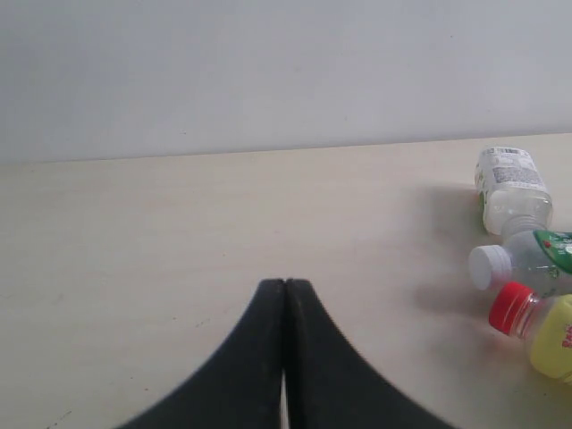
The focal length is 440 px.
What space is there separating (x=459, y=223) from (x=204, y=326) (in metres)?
0.317

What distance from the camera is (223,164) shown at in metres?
0.661

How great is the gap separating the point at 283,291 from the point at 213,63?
0.573 m

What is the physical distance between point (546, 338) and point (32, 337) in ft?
1.294

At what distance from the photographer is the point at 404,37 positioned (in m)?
0.655

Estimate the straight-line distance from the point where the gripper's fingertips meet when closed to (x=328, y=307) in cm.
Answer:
29.1

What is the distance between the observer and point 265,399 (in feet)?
0.213

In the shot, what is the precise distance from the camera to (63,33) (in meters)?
0.581

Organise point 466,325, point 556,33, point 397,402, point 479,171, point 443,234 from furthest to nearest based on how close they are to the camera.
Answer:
point 556,33, point 479,171, point 443,234, point 466,325, point 397,402

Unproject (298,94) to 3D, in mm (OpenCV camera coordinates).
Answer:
(21, -154, 674)

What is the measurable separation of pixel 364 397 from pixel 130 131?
2.154 ft

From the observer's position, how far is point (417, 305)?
40.1cm

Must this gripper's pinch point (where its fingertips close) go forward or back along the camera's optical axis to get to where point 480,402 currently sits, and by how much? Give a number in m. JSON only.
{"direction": "forward", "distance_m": 0.198}

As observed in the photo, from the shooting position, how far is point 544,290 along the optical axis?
37.6cm

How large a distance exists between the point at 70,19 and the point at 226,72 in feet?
0.687

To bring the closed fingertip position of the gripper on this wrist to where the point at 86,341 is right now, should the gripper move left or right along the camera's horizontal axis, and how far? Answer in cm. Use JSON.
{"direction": "left", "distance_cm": 16.5}

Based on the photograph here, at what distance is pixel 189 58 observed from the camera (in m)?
0.622

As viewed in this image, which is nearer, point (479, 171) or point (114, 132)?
point (479, 171)

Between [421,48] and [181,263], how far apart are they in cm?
47.7

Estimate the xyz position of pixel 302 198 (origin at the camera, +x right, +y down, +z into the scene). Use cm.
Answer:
(2.3, 0.6, 56.7)

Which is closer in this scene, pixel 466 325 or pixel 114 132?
pixel 466 325

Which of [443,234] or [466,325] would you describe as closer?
[466,325]

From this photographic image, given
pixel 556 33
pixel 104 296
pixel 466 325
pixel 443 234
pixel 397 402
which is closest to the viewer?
pixel 397 402

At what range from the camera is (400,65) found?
67.7 centimetres

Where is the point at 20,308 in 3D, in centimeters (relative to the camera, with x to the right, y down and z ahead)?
(-23.8, 10.3, 39.9)

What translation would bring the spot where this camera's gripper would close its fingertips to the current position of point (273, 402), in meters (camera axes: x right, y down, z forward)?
(-0.003, -0.001, -0.055)

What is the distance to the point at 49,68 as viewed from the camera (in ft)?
1.970
